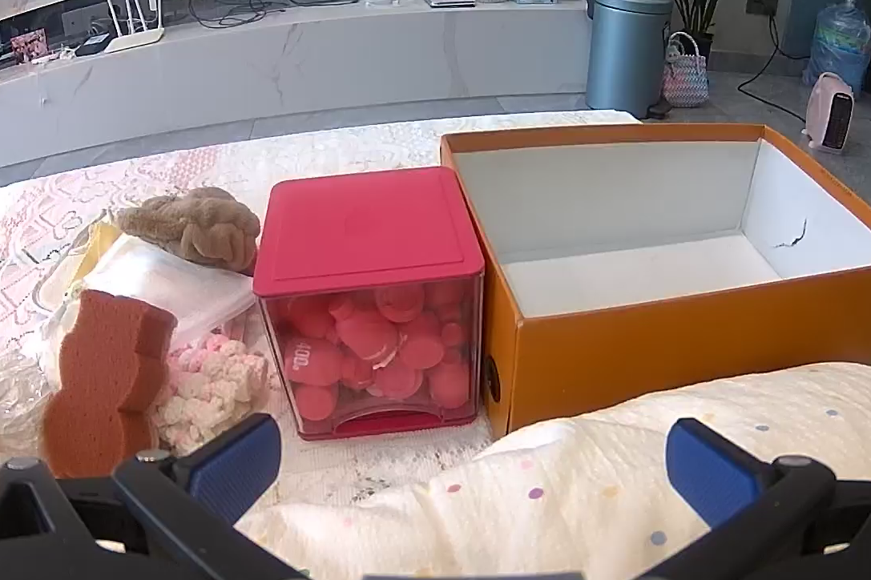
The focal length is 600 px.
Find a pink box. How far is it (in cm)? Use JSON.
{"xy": [371, 264], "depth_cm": 29.8}
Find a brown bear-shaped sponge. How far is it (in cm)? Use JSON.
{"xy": [113, 355], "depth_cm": 29.2}
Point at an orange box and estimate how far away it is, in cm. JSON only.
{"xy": [651, 257], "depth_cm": 50.4}
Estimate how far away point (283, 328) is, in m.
0.304
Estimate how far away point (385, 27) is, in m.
1.686
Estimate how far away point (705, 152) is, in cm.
47.9
